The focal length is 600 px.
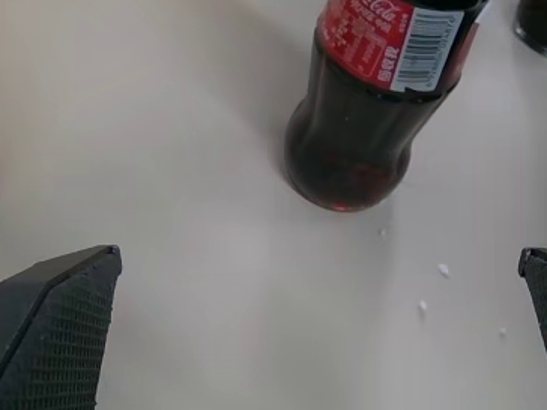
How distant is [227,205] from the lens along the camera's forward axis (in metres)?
0.253

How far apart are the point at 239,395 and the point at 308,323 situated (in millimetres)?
40

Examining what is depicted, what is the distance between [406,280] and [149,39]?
0.172 meters

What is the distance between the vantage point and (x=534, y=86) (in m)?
0.337

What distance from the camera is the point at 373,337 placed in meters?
0.233

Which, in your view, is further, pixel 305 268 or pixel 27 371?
pixel 305 268

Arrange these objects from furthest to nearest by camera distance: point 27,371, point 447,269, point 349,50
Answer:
1. point 447,269
2. point 349,50
3. point 27,371

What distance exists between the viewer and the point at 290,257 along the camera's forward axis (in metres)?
0.245

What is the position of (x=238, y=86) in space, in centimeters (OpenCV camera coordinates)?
(-1.7, -5.8, 29.2)

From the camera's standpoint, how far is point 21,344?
67mm

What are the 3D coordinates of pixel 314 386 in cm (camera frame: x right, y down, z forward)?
(1.5, 6.7, 21.7)

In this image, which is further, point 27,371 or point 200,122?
point 200,122

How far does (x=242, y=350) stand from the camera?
0.720 ft

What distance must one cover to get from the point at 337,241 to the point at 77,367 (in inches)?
7.17

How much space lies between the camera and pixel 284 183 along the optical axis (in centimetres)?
26.6

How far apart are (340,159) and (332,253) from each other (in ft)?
0.130

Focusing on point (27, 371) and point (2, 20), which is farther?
point (2, 20)

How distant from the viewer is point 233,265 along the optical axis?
239 mm

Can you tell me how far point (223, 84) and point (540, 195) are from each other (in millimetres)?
164

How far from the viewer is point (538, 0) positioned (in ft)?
1.137

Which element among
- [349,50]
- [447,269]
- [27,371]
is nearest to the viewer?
[27,371]

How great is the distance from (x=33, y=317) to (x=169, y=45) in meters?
0.247

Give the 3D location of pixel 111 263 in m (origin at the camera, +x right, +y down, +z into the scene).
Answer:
(-0.027, 0.010, 0.099)
